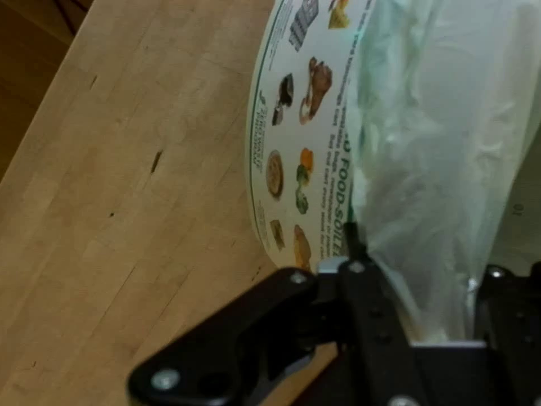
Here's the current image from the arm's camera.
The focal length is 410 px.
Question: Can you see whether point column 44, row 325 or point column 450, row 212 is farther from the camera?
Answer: point column 44, row 325

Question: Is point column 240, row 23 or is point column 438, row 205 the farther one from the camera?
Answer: point column 240, row 23

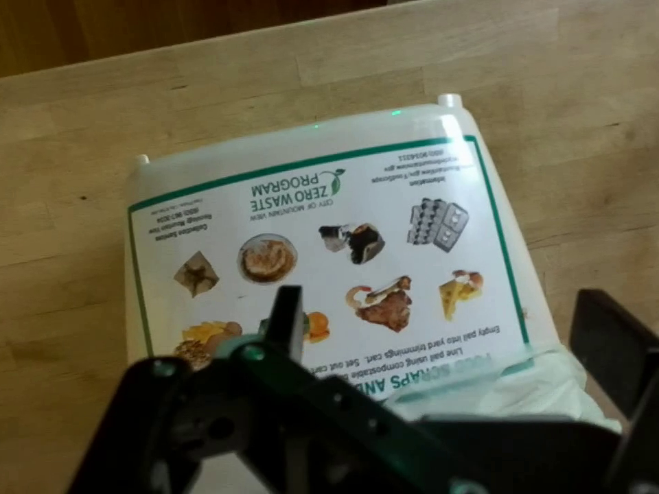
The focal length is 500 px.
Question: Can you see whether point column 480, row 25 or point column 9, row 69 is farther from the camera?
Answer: point column 9, row 69

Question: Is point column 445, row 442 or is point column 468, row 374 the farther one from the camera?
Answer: point column 468, row 374

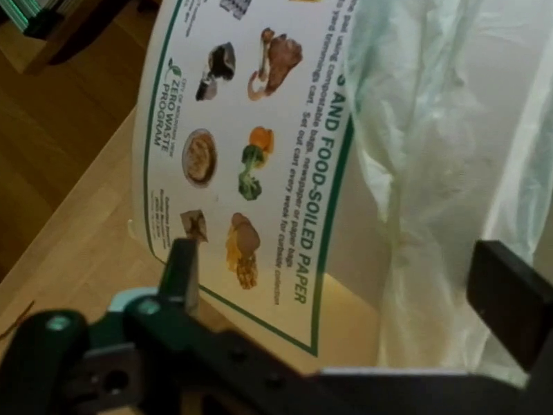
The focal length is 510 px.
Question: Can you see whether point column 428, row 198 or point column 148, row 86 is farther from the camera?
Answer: point column 148, row 86

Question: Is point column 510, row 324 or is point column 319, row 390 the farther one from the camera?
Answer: point column 510, row 324

